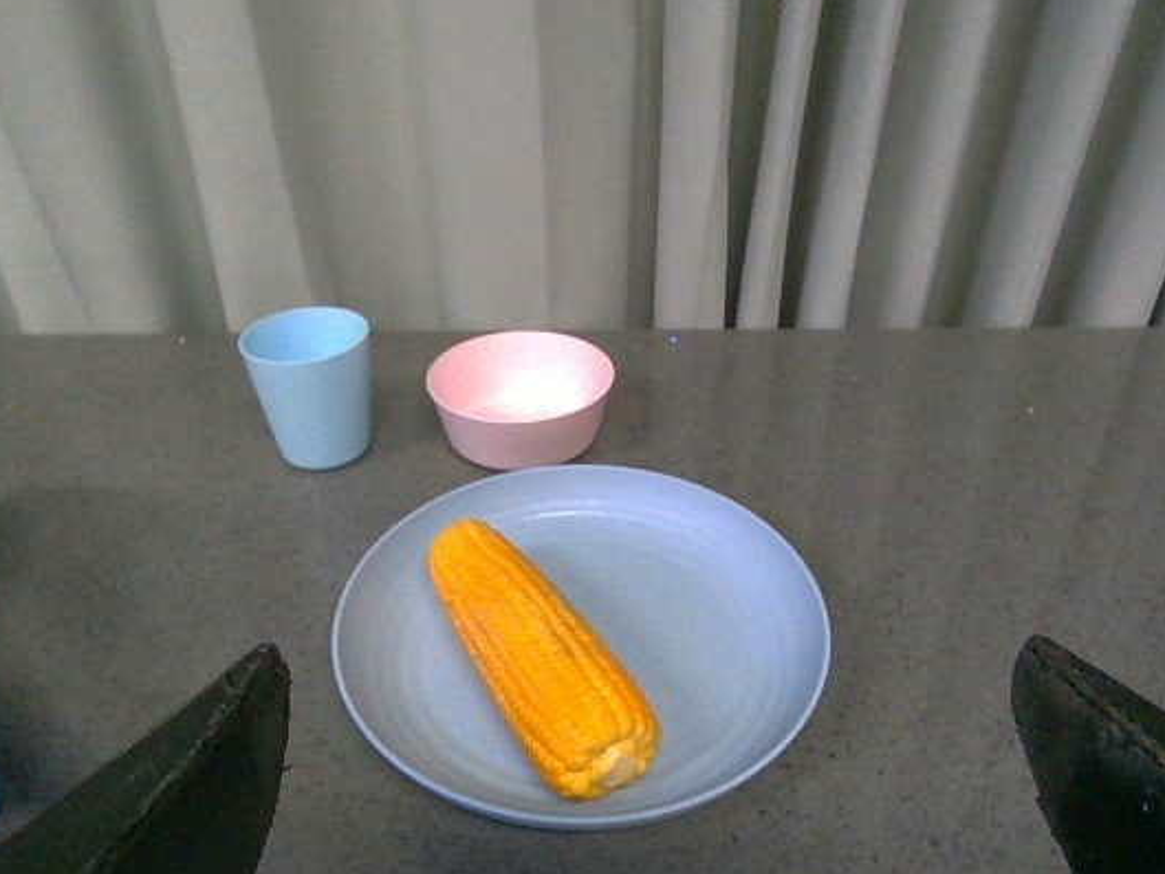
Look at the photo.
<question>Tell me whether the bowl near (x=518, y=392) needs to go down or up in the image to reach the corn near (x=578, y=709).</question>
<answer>down</answer>
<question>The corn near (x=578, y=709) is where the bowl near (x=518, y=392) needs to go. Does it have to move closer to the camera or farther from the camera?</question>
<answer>closer</answer>
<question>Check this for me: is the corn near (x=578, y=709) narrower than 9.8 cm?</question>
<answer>yep</answer>
